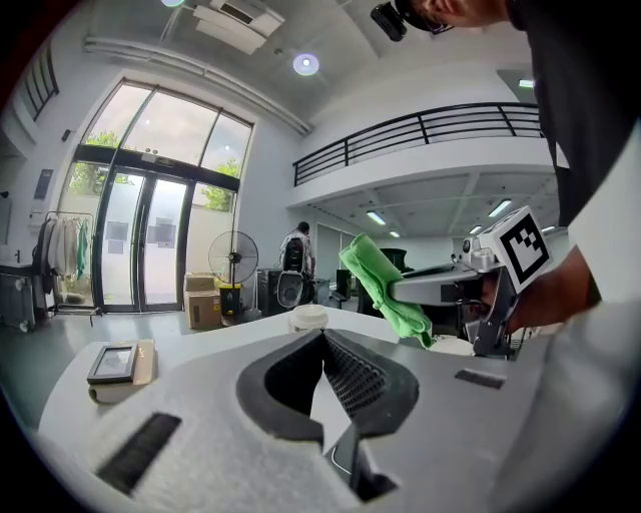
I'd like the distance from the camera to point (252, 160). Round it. ~3.0 metres
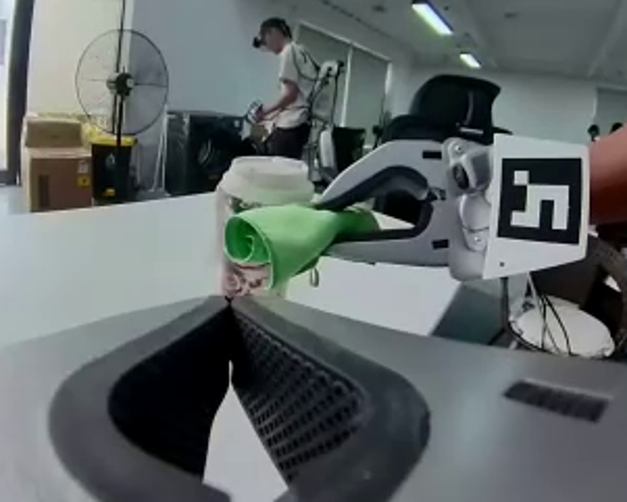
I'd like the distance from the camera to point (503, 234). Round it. ~0.2 metres
